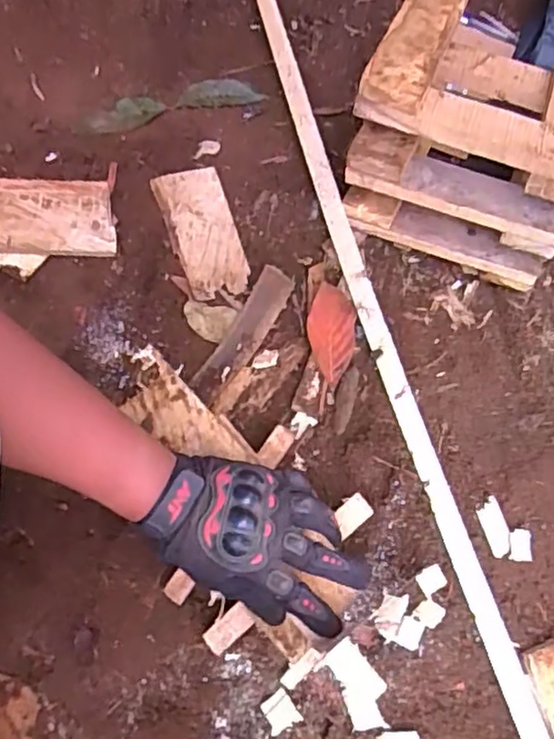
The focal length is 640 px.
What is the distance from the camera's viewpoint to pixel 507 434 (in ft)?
2.23

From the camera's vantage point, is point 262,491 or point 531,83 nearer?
point 262,491

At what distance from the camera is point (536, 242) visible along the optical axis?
25.56 inches

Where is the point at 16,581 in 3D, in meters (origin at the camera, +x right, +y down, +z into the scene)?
(-0.240, 0.198, 0.620)

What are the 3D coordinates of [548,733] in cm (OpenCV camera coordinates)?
(25.5, 34.2, 56.9)

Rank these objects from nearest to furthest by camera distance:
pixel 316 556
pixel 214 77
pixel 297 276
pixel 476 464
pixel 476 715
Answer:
pixel 316 556, pixel 476 715, pixel 476 464, pixel 297 276, pixel 214 77

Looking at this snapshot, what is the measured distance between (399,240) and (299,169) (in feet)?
0.53

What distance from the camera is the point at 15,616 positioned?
60.7 cm

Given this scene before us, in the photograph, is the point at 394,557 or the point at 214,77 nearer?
the point at 394,557

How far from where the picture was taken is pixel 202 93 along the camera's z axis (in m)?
0.83

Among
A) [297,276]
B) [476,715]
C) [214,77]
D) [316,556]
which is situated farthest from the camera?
[214,77]

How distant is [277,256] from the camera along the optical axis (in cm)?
75.8

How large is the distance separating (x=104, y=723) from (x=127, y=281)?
43.8cm

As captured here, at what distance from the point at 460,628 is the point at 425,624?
0.03 meters

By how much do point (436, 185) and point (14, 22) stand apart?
539 mm

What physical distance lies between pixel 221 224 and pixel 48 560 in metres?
0.40

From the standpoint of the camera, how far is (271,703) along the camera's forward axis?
0.58 meters

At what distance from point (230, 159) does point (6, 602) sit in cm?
54.4

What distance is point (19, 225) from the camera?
0.72m

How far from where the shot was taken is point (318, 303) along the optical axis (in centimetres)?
70.2

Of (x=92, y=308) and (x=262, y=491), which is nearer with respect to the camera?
(x=262, y=491)

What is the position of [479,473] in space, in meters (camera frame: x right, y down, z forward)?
(0.217, 0.111, 0.661)

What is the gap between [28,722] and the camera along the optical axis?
569 millimetres
